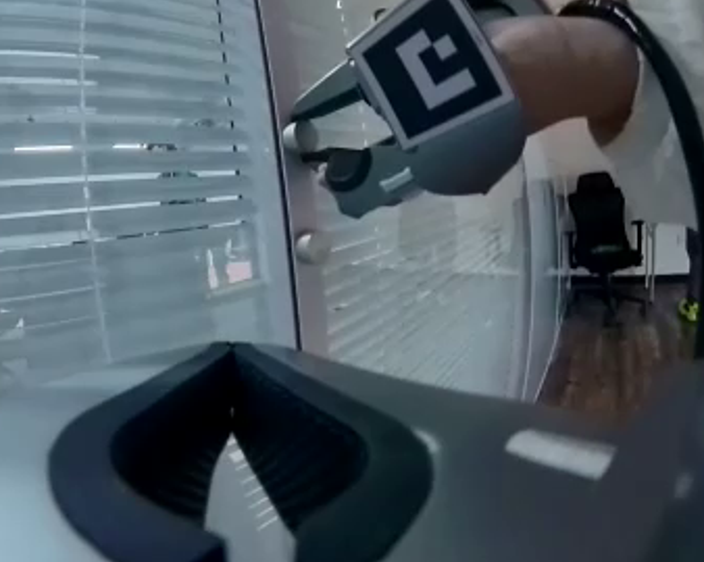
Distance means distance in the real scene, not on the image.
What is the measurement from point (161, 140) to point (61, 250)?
100 mm

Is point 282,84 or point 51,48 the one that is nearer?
point 51,48

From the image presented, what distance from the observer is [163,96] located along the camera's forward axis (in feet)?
0.533

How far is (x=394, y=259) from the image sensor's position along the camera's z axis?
1.318 feet

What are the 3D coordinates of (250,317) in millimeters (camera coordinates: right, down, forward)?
(-78, 31, 246)

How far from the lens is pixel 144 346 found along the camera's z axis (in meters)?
0.182

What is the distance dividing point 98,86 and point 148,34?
6.0 centimetres

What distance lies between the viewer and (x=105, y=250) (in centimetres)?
15.2

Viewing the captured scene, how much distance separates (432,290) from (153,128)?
16.84 inches

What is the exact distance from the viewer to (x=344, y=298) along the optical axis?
33.3cm

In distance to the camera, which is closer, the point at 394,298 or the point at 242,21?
the point at 242,21

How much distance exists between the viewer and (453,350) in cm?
58.5

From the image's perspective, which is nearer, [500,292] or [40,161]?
[40,161]

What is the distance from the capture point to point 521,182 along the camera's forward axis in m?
0.997

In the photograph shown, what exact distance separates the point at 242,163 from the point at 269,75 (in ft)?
0.296

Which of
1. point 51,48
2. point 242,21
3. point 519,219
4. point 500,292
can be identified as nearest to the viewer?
point 51,48

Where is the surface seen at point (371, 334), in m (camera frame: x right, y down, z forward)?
(0.023, 0.060, 0.379)

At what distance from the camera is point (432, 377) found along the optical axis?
1.727 ft

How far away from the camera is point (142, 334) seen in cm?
18.0

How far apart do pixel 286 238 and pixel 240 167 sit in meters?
0.073

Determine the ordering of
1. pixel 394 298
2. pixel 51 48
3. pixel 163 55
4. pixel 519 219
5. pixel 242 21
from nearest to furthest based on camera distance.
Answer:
pixel 51 48 < pixel 163 55 < pixel 242 21 < pixel 394 298 < pixel 519 219

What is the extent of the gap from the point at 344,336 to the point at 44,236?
0.282 meters

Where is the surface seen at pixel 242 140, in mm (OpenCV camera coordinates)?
(-81, -109, 218)
